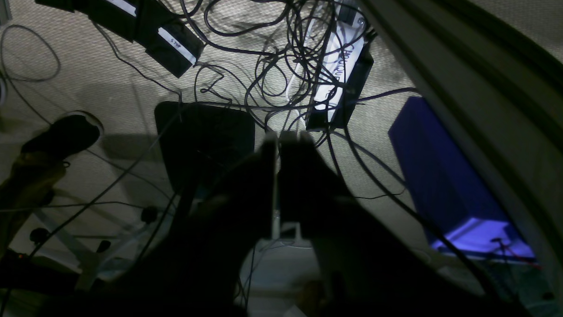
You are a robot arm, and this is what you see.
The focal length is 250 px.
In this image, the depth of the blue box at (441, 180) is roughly 6.4 inches.
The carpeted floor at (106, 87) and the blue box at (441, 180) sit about 33.3 inches from each other.
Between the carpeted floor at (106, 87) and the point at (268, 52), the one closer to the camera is the point at (268, 52).
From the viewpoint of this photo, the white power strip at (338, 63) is 23.5 inches away.
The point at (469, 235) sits 5.6 inches from the camera.
